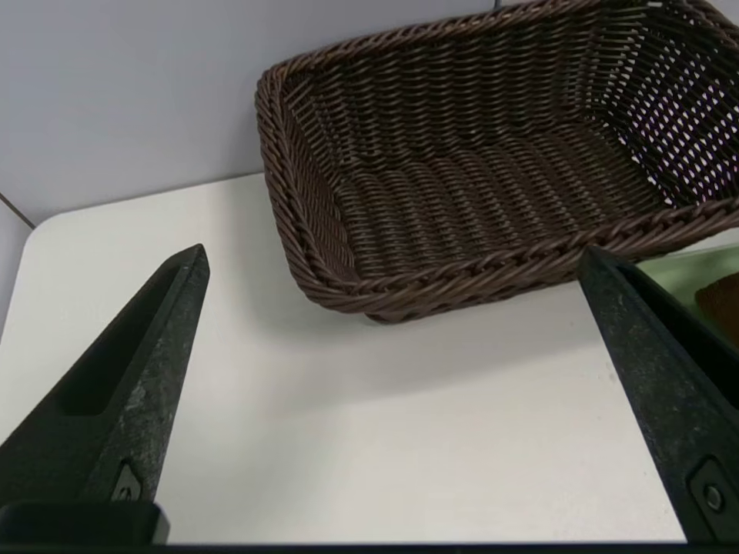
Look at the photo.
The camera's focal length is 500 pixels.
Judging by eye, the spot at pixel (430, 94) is 14 inches from the camera.
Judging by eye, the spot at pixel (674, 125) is 14 inches from the camera.
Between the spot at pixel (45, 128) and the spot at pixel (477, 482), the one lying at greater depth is the spot at pixel (45, 128).
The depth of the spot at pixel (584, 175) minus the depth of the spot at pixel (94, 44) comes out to 3 inches.
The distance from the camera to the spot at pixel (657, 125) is 14 inches.
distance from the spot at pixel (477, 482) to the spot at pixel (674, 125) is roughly 11 inches
